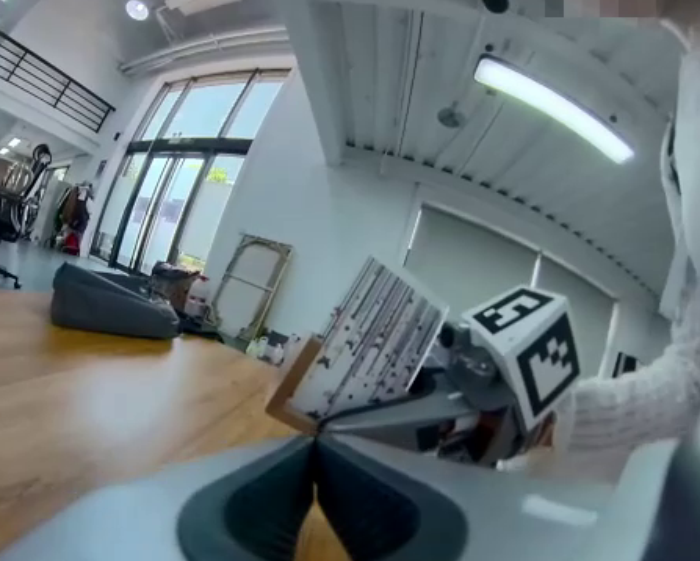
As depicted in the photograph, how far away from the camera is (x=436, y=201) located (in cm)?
269.9

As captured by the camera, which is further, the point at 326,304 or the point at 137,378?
the point at 326,304

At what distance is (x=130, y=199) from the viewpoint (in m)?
3.230

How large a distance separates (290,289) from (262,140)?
2.053m

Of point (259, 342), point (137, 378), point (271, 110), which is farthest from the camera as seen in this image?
point (271, 110)

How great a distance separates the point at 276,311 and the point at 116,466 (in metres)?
2.469

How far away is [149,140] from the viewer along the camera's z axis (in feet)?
11.161

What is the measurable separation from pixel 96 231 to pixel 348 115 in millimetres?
5235

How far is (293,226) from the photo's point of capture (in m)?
2.656

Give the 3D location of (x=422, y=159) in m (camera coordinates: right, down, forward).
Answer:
(0.819, -1.355, 2.586)

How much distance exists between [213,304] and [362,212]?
1967 mm

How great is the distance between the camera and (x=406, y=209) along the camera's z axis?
2704mm

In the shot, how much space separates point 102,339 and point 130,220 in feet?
15.395

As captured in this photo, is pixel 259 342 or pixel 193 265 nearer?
pixel 259 342

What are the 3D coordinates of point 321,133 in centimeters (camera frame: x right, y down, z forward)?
(-23.6, -147.4, 224.3)

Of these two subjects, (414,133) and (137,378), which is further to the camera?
(414,133)

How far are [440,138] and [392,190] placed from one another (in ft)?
2.505

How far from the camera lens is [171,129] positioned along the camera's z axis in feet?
11.049

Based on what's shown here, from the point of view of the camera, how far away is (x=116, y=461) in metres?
0.108

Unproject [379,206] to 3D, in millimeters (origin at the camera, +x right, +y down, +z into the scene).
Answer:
(342, -838, 2702)

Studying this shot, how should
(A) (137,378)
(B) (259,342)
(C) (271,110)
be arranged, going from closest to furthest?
(A) (137,378)
(B) (259,342)
(C) (271,110)

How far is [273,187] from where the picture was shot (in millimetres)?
2738

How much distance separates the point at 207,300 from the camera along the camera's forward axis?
93.45 inches
